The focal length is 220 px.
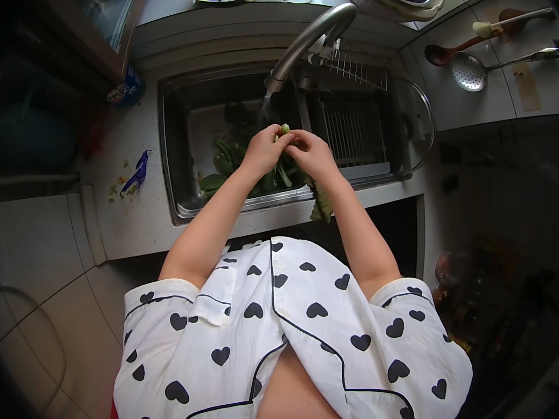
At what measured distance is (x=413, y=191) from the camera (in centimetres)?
62.5

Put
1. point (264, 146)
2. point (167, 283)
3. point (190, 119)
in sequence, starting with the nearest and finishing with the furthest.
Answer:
point (167, 283)
point (264, 146)
point (190, 119)

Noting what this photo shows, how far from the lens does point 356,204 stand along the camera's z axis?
1.140ft

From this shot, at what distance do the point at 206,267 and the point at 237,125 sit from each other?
54.3cm

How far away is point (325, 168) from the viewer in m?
0.366

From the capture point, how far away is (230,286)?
0.910 ft

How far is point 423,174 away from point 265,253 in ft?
2.095

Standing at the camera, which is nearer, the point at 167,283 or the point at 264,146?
the point at 167,283

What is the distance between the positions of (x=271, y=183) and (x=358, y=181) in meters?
0.274

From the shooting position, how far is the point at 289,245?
35.9 cm

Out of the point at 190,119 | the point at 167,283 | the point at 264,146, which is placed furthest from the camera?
the point at 190,119

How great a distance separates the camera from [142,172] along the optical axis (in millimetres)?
470

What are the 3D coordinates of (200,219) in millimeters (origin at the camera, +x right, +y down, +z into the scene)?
(-123, 16, 318)

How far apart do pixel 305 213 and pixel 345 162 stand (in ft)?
0.856

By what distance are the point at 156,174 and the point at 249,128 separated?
359 mm

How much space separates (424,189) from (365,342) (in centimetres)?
66.4

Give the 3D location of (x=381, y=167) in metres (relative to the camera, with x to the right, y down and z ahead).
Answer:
(0.335, -0.138, 0.641)

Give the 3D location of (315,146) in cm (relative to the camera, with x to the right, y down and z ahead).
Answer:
(6.7, -11.6, 38.1)

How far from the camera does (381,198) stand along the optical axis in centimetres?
60.1

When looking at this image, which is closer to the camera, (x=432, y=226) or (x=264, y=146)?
(x=264, y=146)

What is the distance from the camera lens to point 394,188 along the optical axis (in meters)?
0.613

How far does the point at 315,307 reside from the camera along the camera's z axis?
0.224 meters
